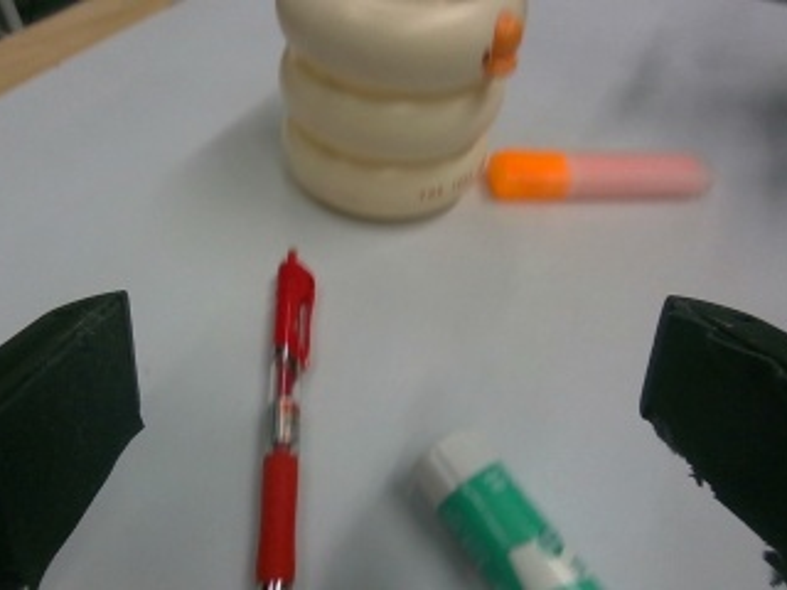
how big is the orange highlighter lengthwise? 0.118 meters
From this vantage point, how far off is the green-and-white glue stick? 0.149 meters
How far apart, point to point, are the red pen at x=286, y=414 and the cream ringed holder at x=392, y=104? 0.125 meters
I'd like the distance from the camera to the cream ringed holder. 0.210 meters
